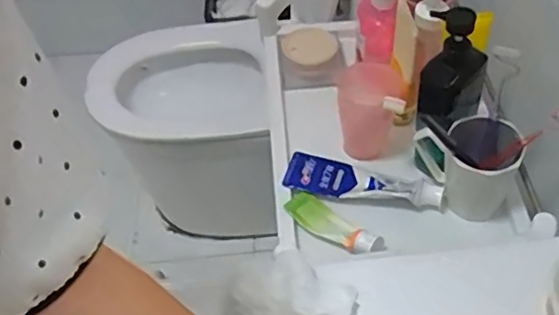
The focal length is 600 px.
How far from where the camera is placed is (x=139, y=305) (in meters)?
0.357

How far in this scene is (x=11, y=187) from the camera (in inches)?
10.98

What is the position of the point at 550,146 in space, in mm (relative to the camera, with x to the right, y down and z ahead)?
(337, -14, 709)

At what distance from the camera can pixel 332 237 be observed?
0.678 metres

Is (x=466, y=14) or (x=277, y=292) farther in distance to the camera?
(x=466, y=14)

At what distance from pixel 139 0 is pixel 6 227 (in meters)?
1.564

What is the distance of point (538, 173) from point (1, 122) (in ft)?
2.135

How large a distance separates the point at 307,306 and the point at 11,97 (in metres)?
0.295

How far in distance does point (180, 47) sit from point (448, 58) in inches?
36.59

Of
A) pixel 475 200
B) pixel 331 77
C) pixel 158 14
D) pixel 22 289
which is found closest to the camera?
pixel 22 289

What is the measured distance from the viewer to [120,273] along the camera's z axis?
362 mm

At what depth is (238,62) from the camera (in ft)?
4.547

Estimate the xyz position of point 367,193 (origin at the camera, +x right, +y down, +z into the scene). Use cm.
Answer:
(10.6, 4.3, 70.7)

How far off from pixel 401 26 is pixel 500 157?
19.8cm

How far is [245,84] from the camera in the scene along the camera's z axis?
1.353 meters

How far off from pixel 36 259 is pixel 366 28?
0.643m

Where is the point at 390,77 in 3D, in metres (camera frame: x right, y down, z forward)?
(0.140, -0.100, 0.746)

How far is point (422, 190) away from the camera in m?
0.688

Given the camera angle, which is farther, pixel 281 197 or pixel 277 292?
pixel 281 197

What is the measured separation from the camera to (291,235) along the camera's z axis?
680mm

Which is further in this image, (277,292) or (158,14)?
(158,14)

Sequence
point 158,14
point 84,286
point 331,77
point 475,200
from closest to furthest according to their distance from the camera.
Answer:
point 84,286, point 475,200, point 331,77, point 158,14

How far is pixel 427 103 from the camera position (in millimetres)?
650
